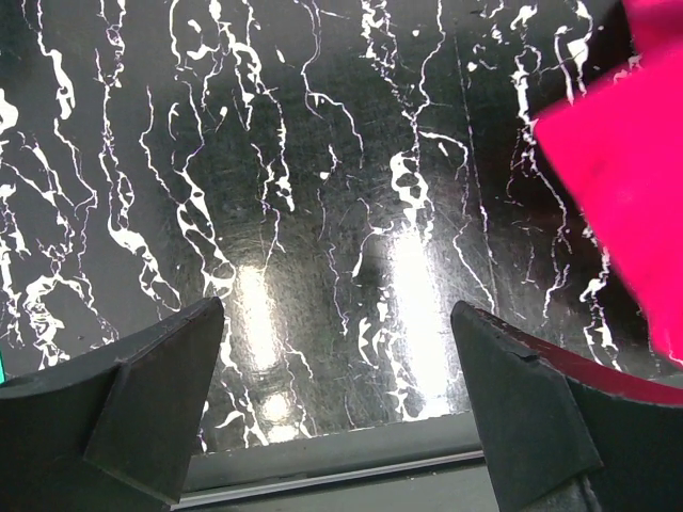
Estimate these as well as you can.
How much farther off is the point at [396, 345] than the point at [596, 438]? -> With the point at [596, 438] set to zero depth, the point at [396, 345] sits at 9.8 in.
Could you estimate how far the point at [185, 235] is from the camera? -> The camera is separated from the point at [185, 235] by 12.5 in.
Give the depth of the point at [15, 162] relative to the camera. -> The depth of the point at [15, 162] is 12.5 in.
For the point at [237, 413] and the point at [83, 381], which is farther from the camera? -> Ranking the point at [237, 413] and the point at [83, 381] by depth, the farther comes out as the point at [237, 413].
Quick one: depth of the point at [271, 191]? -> Relative to the camera, the point at [271, 191] sits at a depth of 12.4 in.
